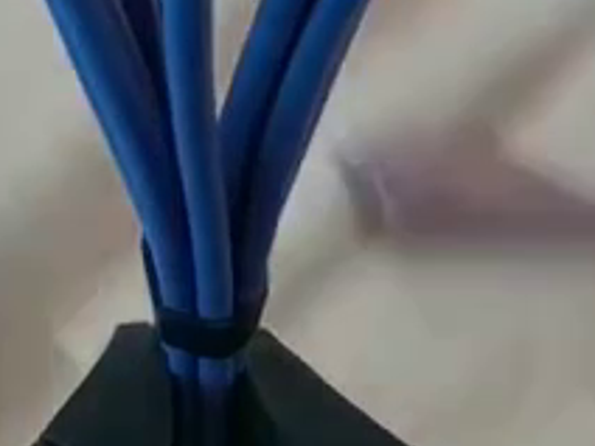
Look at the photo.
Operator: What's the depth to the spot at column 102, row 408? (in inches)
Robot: Roughly 3.1 in.
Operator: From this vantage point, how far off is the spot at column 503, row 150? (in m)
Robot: Roughly 0.318 m.
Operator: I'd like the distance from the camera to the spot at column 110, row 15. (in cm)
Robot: Roughly 8.2 cm.
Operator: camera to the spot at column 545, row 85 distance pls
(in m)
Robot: Roughly 0.328 m.
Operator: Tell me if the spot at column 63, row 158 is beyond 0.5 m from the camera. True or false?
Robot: False.
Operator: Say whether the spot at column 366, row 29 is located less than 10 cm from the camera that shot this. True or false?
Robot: False.
